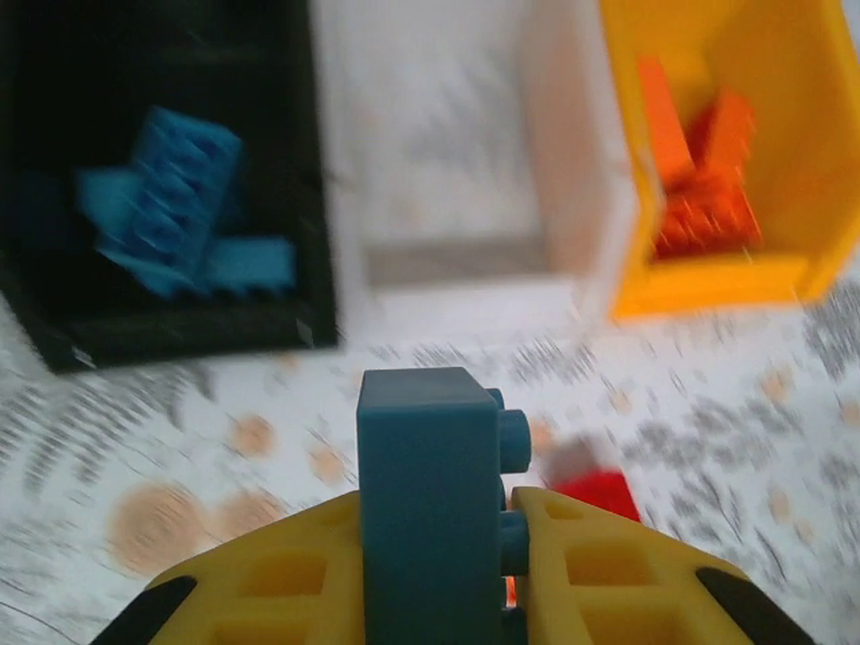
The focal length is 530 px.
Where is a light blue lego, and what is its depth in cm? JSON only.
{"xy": [440, 436], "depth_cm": 7.2}
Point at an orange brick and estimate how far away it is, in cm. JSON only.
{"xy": [669, 148], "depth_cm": 26.6}
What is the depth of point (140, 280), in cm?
22.4
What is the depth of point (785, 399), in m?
0.284
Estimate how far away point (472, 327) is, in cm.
26.1
